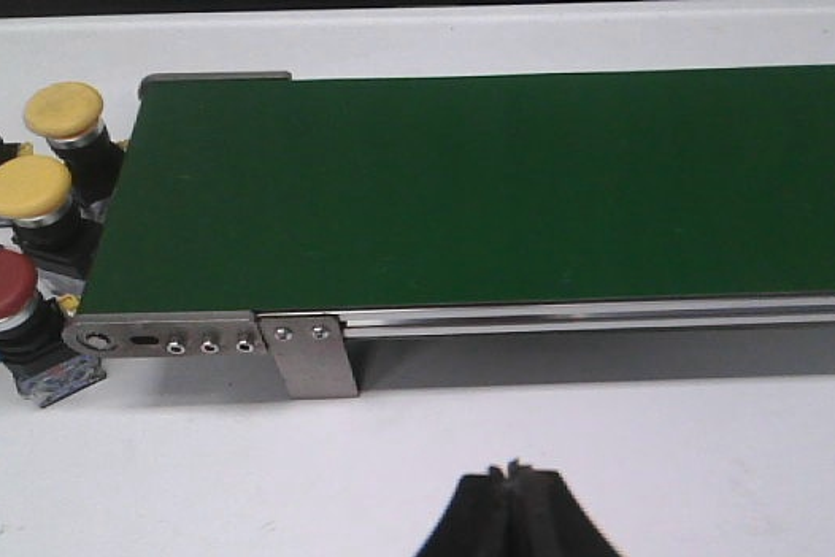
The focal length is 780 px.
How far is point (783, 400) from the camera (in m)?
0.389
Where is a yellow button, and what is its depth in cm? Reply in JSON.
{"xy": [64, 110], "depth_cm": 38.9}
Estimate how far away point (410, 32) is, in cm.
54.3
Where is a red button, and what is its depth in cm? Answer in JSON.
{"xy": [15, 270], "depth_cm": 33.4}
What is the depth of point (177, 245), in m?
0.349
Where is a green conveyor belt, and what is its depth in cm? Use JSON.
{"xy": [338, 194], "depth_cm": 36.8}
